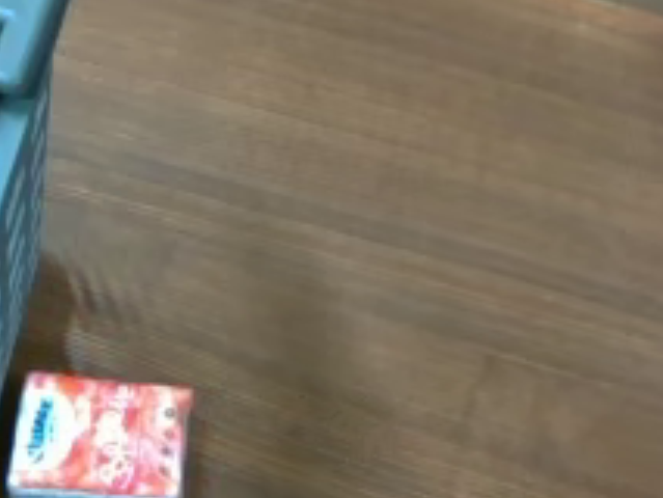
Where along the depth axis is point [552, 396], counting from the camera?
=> 513 mm.
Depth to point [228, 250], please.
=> 523 mm.
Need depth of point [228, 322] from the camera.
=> 503 mm.
